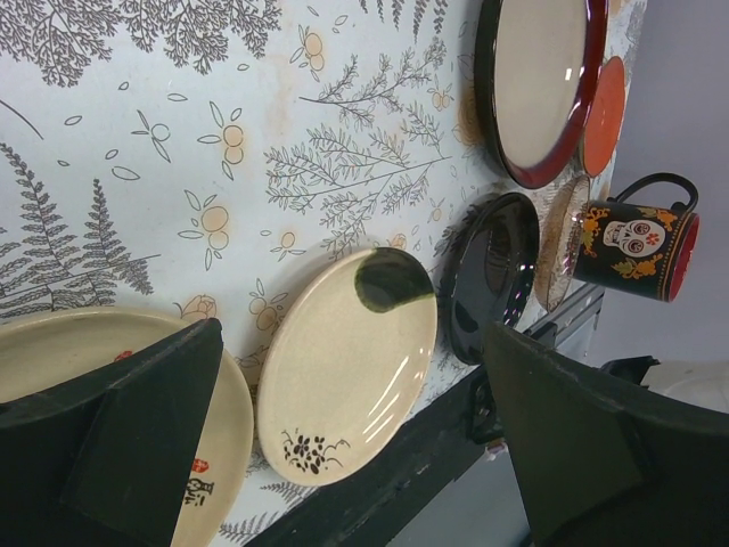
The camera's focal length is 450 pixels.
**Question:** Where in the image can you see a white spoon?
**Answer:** white spoon not found

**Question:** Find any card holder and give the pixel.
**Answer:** not in this picture

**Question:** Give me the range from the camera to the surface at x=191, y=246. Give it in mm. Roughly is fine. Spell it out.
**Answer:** one hundred ninety-one millimetres

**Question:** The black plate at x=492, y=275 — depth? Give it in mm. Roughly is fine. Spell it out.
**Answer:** three hundred ninety-three millimetres

